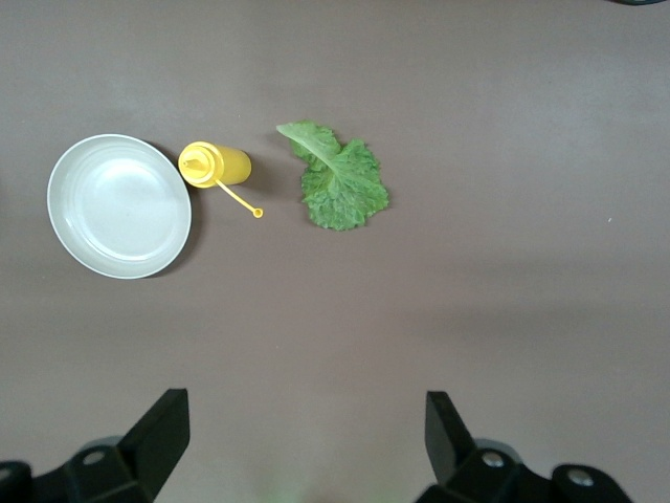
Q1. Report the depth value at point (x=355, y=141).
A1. About 539 mm.

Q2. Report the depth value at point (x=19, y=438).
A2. About 656 mm.

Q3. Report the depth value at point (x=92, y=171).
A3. About 553 mm.

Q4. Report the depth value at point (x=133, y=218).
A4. About 569 mm.

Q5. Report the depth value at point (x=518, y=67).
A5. About 523 mm.

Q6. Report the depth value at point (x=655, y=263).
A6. About 573 mm.

